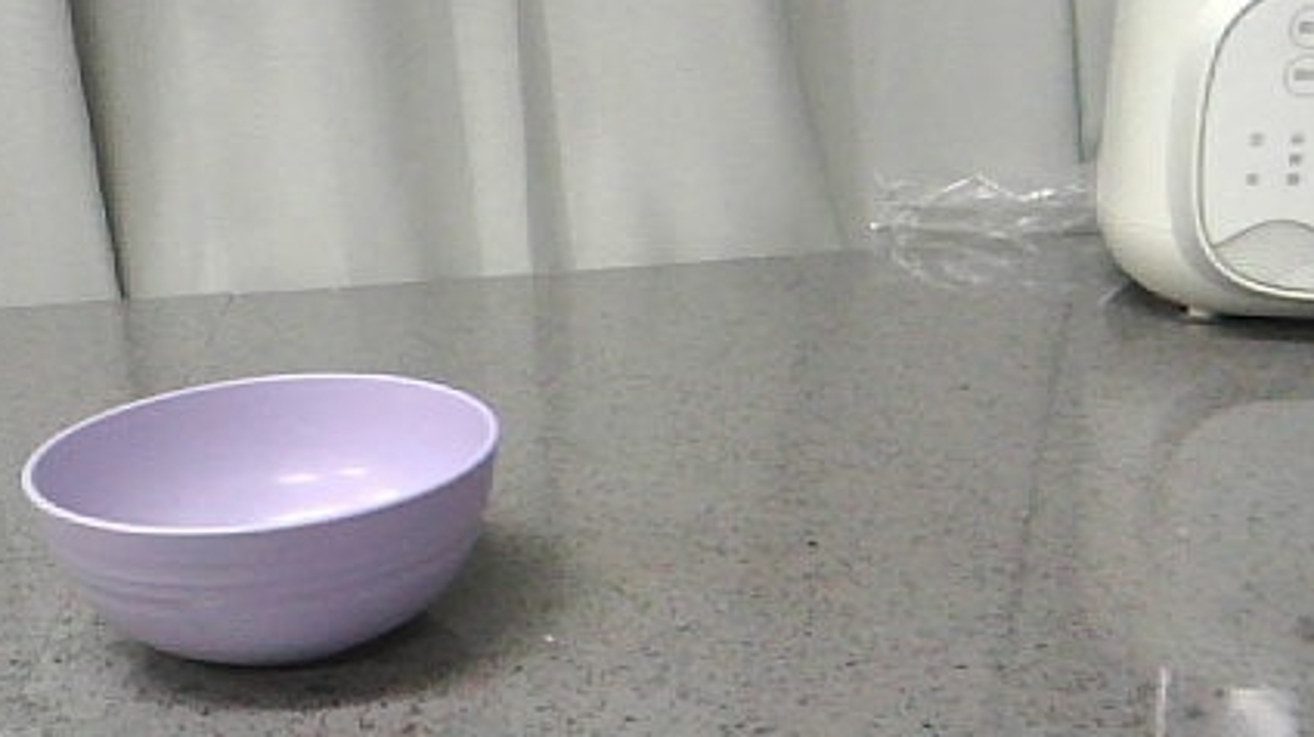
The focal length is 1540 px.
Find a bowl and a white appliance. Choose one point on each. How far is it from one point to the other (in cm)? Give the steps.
Bowl: pixel (317, 475), depth: about 49.9 cm
White appliance: pixel (1309, 150), depth: about 63.5 cm
Difference in the image plane: about 40.9 cm
Depth difference = 63.5 - 49.9 = 13.6 cm
Distance = sqrt(difference in the image plane^2 + depth difference^2) = sqrt(40.9^2 + 13.6^2) = 43.1 cm
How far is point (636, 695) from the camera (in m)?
0.412
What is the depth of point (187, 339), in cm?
79.3
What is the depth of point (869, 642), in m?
0.433
